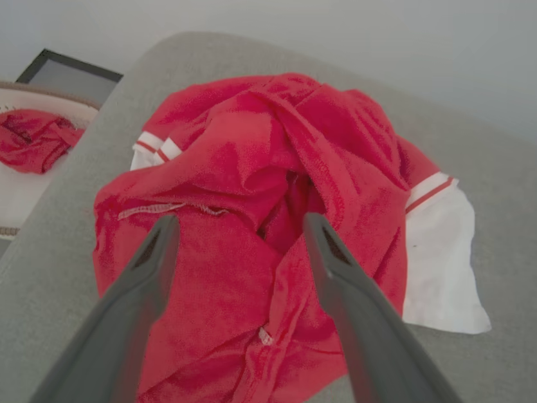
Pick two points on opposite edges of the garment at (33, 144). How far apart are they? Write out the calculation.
Actual size ≈ 10.4 cm
Edges: (31, 172), (36, 110)
Size in pixels = √((36 − 31)² + (172 − 110)²) = 62 px
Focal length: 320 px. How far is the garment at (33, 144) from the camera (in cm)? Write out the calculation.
Depth = focal length × actual size / size in pixels = 320 × 10.4 / 62 = 53.7 cm
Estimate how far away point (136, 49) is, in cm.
63.8
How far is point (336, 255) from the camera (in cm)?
8.2
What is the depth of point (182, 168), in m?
0.194
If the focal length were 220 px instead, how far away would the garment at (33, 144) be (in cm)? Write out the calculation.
Depth = focal length × actual size / size in pixels = 220 × 10.4 / 62 = 36.9 cm
